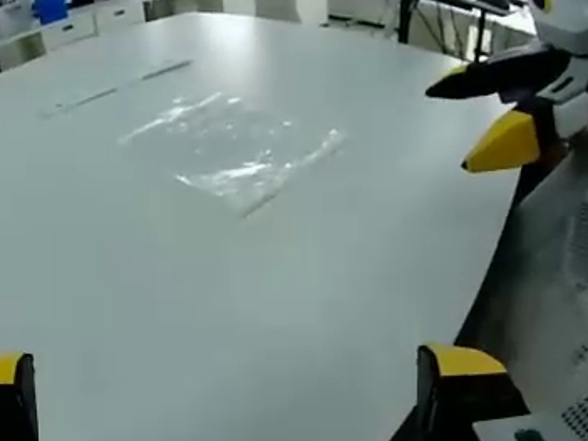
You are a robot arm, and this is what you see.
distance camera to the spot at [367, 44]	0.732 meters.
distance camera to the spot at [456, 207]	0.303 meters.
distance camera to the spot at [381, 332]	0.210 meters.
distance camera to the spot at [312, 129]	0.400 meters.
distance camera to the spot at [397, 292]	0.233 meters.
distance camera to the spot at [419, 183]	0.328 meters.
